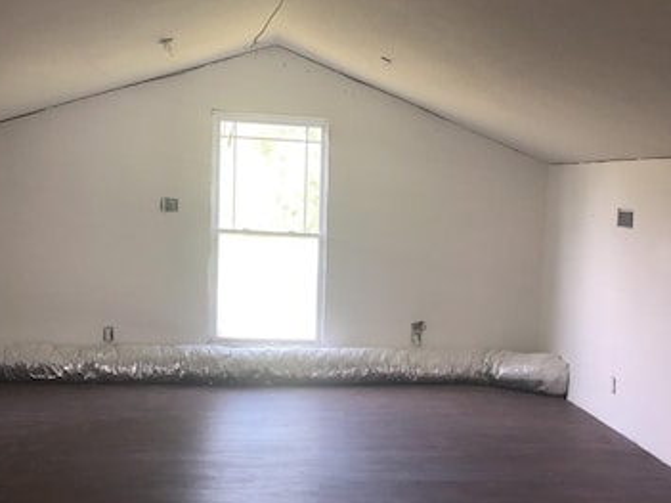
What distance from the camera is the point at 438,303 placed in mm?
7906

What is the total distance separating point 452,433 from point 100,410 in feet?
7.52

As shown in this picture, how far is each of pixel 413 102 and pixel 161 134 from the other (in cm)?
194

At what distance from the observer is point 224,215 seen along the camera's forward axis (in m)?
7.84

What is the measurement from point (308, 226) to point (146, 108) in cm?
152

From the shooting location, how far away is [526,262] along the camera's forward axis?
26.1 feet

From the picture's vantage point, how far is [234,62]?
25.5ft

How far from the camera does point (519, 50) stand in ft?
14.8

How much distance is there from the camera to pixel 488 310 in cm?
792

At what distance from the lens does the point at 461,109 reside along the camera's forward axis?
7007mm

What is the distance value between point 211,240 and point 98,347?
116 centimetres

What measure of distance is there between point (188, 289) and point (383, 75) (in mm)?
2257

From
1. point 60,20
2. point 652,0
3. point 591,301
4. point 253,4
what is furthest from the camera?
point 591,301

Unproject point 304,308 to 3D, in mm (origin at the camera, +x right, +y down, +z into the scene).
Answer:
(-239, 458, 7930)

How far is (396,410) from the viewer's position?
674 cm

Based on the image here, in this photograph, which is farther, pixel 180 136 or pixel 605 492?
pixel 180 136

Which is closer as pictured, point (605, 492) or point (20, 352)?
point (605, 492)

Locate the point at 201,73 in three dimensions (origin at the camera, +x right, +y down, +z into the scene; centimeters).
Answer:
(-101, -135, 776)

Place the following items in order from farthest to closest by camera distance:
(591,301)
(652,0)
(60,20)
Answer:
(591,301)
(60,20)
(652,0)

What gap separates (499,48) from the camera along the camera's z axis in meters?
4.63

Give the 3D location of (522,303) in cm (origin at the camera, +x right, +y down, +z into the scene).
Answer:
(152, 42, 794)

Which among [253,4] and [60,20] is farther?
[253,4]

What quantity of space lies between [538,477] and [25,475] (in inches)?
104
